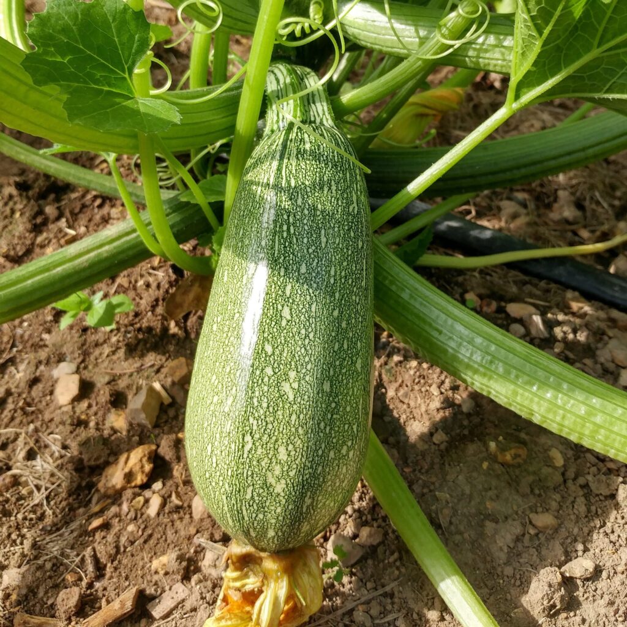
Do you know how wide the wood chip at <167, 601> is?
approx. 0.9 centimetres
Check whether the zucchini measures more than 13 centimetres from side to side.
no
Please estimate the real-world length of the wood chip at <167, 601>, taking its longest visible dimension.
approx. 2.1 centimetres
Give me a length estimate for the small rock at <128, 470>.
approx. 3.5 centimetres
How wide do my fingers need to spread to hold the green leaf at <209, 189>?
approx. 1.2 centimetres
Tell me the distance between the camera and the zucchini.
approx. 40.6 centimetres
To grasp the small rock at <128, 470>, what opening width is needed?
approx. 1.7 centimetres
Sanity check: how long is the zucchini really?
approx. 20.3 centimetres
